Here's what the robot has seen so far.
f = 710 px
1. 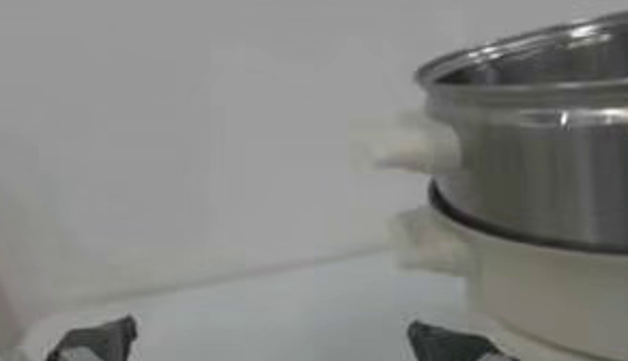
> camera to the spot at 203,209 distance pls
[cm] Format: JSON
{"result_cm": 75.2}
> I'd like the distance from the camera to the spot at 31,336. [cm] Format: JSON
{"result_cm": 74.1}
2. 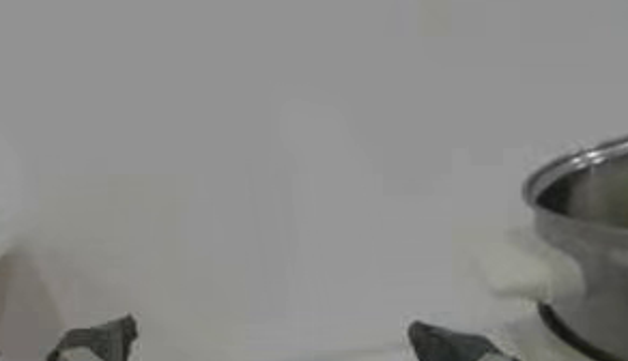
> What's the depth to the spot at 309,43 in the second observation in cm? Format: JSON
{"result_cm": 73.0}
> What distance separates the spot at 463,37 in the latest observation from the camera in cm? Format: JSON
{"result_cm": 72.6}
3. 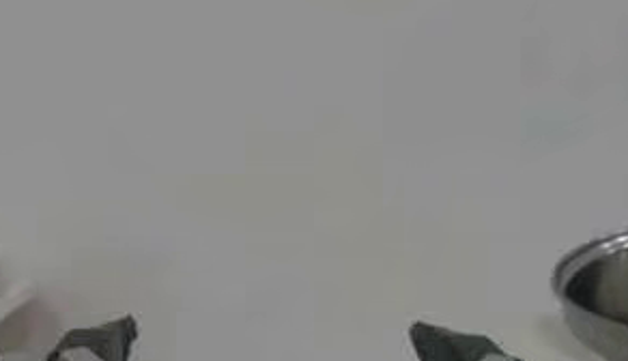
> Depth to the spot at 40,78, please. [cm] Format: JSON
{"result_cm": 75.1}
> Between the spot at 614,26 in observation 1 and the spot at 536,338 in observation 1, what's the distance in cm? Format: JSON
{"result_cm": 26.7}
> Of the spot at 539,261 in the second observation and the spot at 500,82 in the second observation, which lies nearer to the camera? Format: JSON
{"result": "spot at 539,261 in the second observation"}
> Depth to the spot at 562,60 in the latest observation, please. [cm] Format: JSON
{"result_cm": 72.1}
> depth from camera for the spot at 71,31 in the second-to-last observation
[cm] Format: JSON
{"result_cm": 73.3}
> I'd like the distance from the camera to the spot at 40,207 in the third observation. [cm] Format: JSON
{"result_cm": 76.2}
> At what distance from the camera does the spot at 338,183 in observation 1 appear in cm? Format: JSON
{"result_cm": 75.3}
